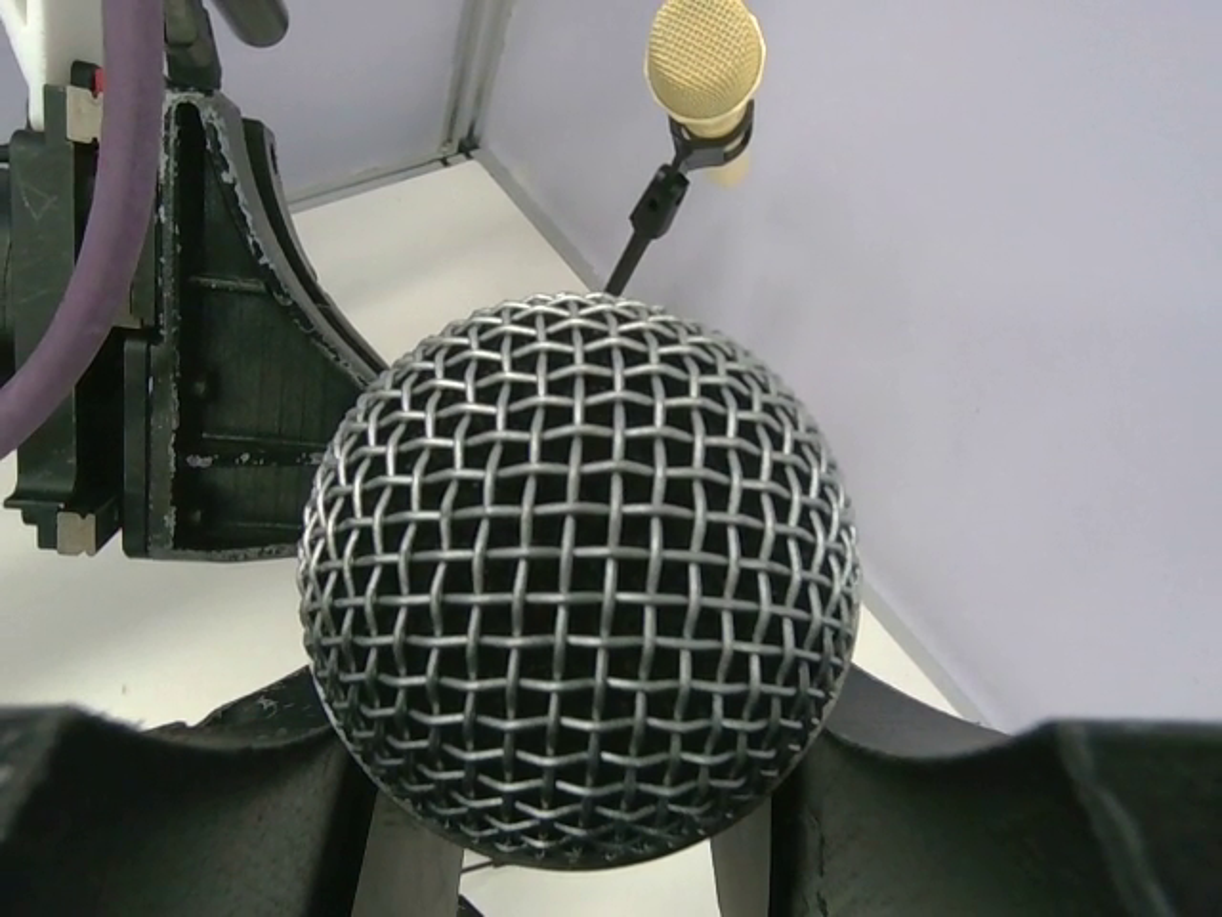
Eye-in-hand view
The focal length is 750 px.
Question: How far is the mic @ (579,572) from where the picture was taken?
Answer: 6.5 centimeters.

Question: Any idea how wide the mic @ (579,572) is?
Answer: 5.8 centimeters.

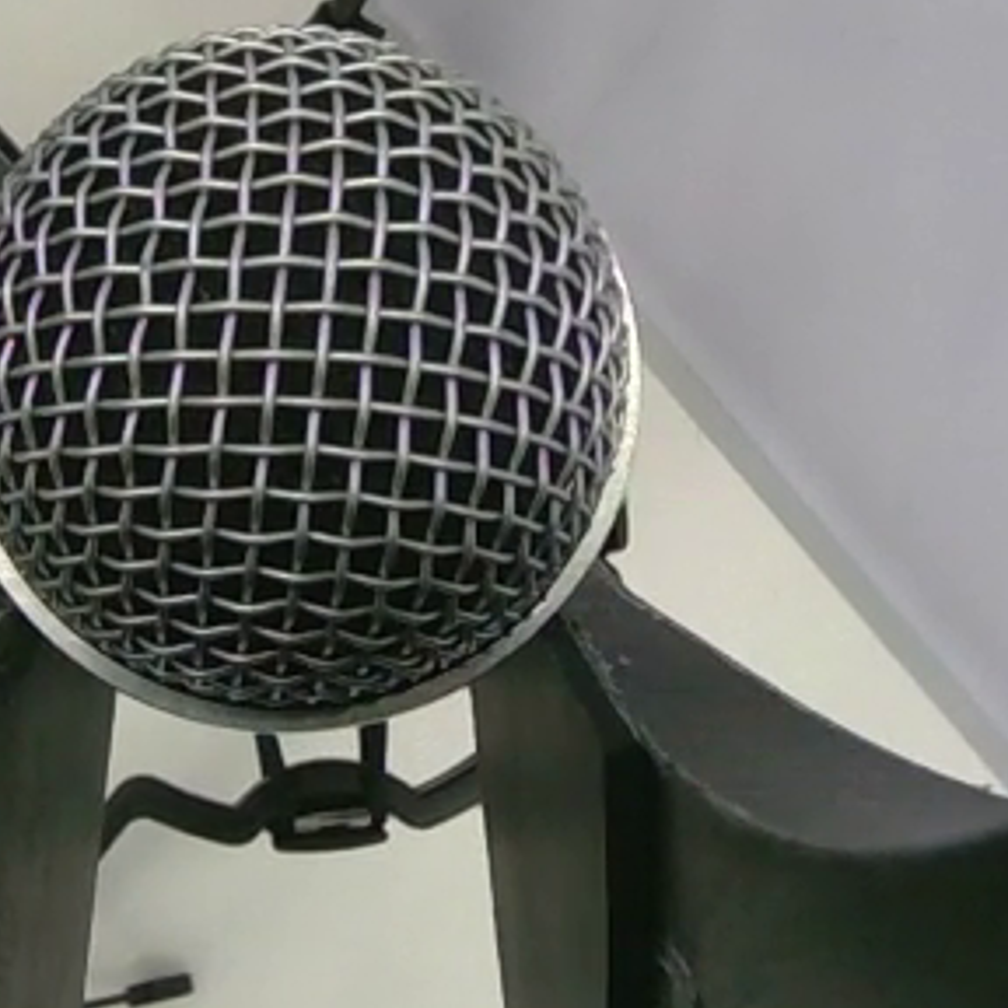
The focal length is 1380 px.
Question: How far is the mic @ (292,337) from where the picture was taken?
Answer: 9.4 centimeters.

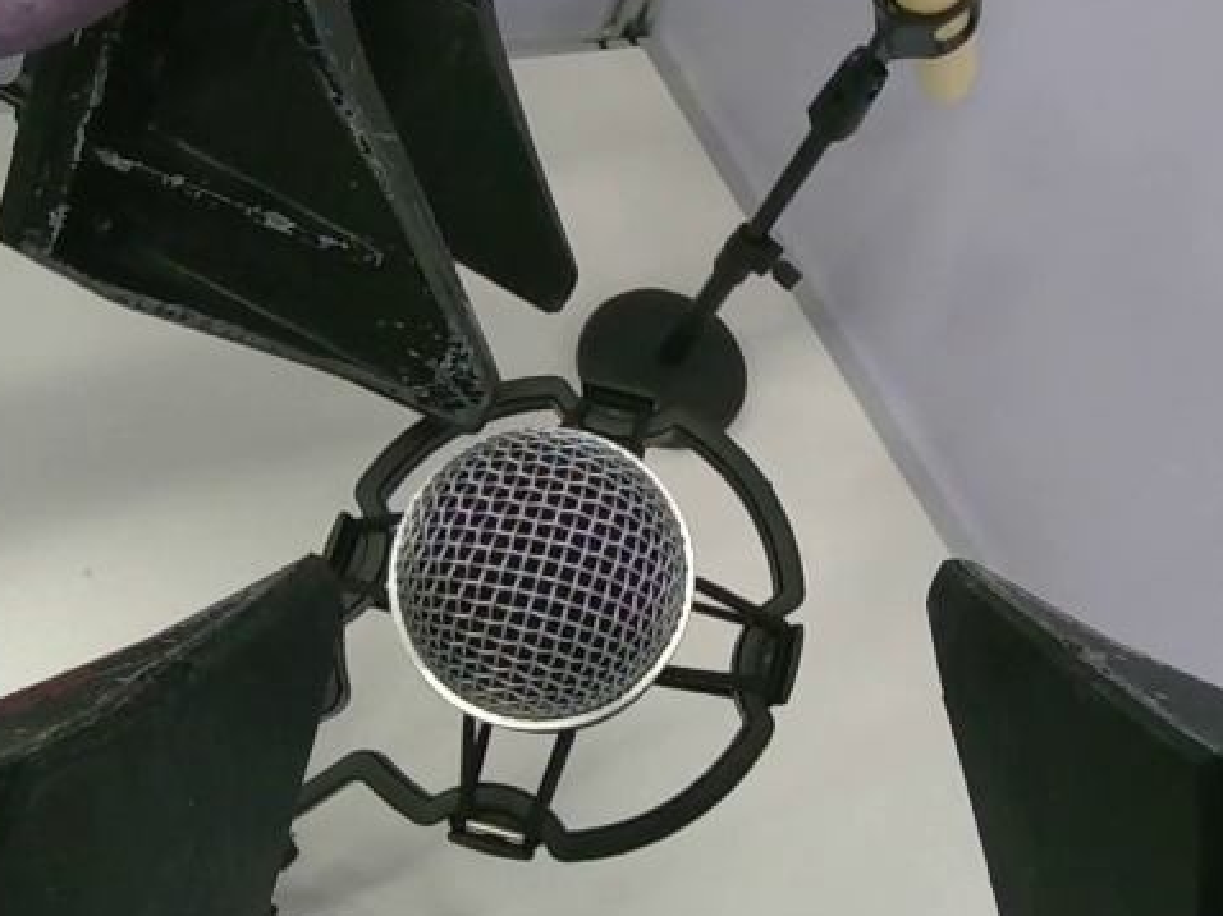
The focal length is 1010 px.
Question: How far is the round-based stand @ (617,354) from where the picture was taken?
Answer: 63.4 centimeters.

